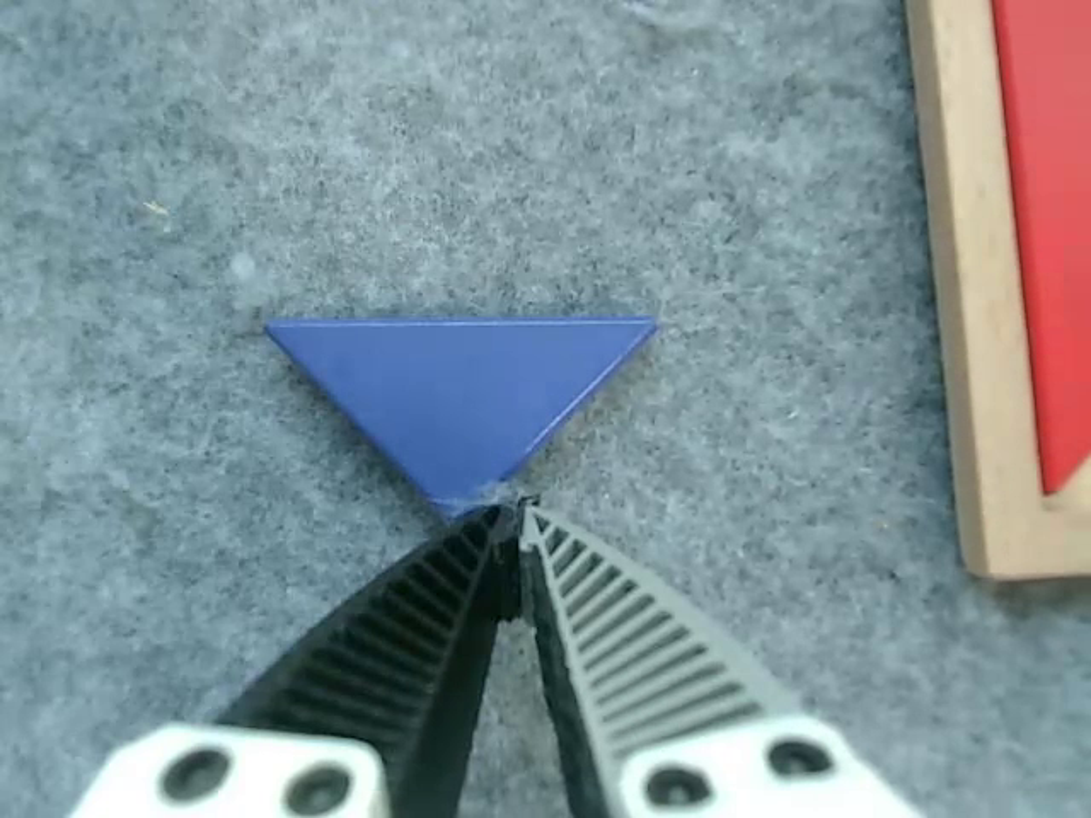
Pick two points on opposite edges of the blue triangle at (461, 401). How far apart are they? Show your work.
Actual size ≈ 3.0 cm
Edge pixels: (461, 319), (462, 510)
Size in the image = √((462 − 461)² + (510 − 319)²) = 191 px
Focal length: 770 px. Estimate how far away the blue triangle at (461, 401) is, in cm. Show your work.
Distance from the camera = focal length × actual size ÷ size in the image = 770 × 3.0 ÷ 191 = 12.1 cm
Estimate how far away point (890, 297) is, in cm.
12.5
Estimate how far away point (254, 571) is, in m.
0.128
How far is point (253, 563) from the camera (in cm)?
12.8
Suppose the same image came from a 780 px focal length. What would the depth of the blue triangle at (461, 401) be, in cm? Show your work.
Distance from the camera = focal length × actual size ÷ size in the image = 780 × 3.0 ÷ 191 = 12.3 cm
